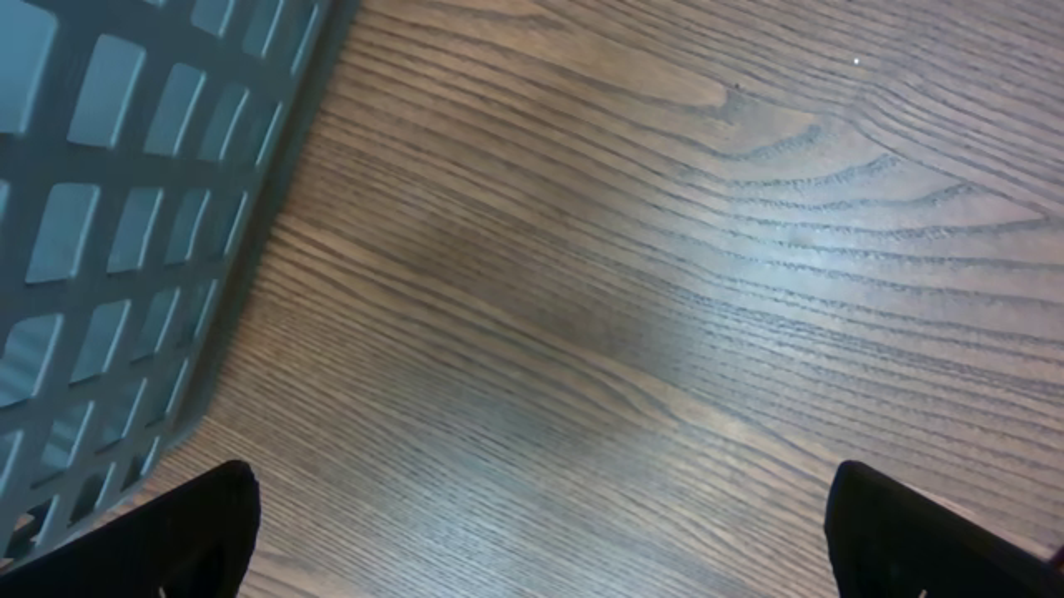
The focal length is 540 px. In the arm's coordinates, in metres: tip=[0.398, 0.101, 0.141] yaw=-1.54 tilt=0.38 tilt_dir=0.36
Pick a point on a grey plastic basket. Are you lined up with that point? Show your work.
Grey plastic basket: pixel (160, 92)
Going straight down, the gripper lands at: (575, 344)
Offset right in the picture ≈ -0.107 m
Offset up in the picture ≈ 0.083 m
Picture right, in the arm's axes = (cos(yaw), sin(yaw)) = (cos(-1.54), sin(-1.54)) = (0.031, -1.000)
Picture up, in the arm's axes = (-sin(yaw), cos(yaw)) = (1.000, 0.031)
Move = offset right × picture right + offset up × picture up = -0.107 × (0.031, -1.000) + 0.083 × (1.000, 0.031) = (0.080, 0.110) m
Target = tip + move = (0.398, 0.101) + (0.080, 0.110) = (0.478, 0.211) m
Distance to move = √(0.080² + 0.110²) = 0.136 m
Lined up (within 0.02 m)? 0.136 ≥ 0.02, so no
